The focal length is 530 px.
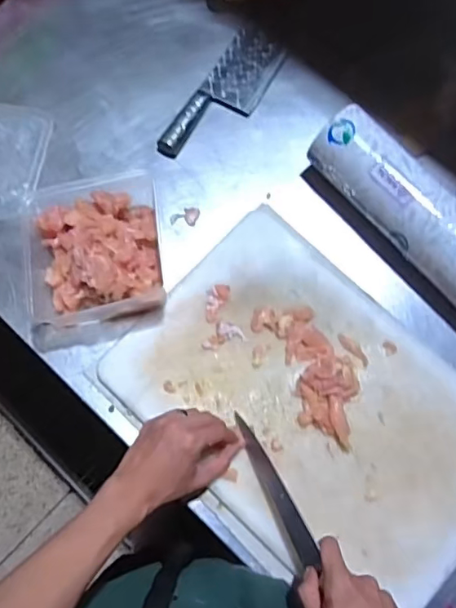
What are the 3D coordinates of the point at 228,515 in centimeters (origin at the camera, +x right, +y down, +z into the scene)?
(-0.1, 24.2, 60.3)

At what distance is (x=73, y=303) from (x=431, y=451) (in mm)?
460

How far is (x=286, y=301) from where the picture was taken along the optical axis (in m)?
0.670

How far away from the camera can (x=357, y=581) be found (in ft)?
1.595

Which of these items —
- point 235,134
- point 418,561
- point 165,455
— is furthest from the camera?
point 235,134

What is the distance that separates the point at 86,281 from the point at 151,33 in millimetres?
410

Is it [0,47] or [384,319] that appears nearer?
[384,319]

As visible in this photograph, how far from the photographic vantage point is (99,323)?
657 mm

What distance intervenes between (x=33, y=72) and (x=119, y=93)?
13.2 cm

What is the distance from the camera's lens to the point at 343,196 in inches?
27.05

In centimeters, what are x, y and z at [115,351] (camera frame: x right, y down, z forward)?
(-14.0, 5.9, 65.0)

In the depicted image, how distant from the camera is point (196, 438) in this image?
53.7 centimetres

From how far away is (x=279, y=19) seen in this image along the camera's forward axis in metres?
0.788

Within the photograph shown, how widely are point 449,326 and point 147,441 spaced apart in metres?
0.393

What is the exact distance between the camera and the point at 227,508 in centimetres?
60.3

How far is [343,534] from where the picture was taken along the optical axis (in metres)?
0.594

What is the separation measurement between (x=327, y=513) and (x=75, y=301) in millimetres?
386

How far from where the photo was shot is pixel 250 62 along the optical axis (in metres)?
0.766

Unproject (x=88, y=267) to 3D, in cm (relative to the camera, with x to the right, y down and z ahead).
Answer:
(-16.4, -4.2, 61.5)

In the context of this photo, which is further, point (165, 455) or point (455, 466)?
point (455, 466)

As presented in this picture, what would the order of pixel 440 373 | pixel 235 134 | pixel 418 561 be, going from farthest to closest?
pixel 235 134 > pixel 440 373 > pixel 418 561

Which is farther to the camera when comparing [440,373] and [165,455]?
[440,373]

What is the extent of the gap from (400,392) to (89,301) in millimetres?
390
